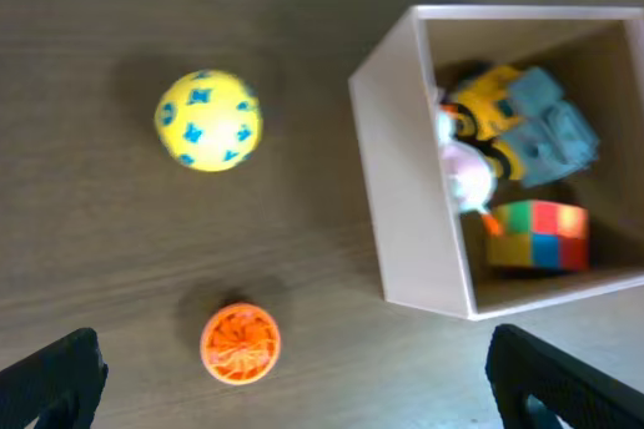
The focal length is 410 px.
Q1. Hey, quick one: is the orange ridged disc near x=241, y=341 or the multicoloured cube near x=541, y=242 closer to the gripper's fingertips?
A1. the orange ridged disc

Q2. Horizontal direction for moving the multicoloured cube near x=541, y=242 to the yellow ball near x=207, y=121? (left/right)
A2. left

Q3. In the image, does the multicoloured cube near x=541, y=242 appear up or down from the yellow ball near x=207, y=121?
A3. down

Q4. Is a 10 centimeters forward movement of the gripper going to overshoot the yellow ball near x=207, y=121 with the fingertips? Return a boolean.
A4. false

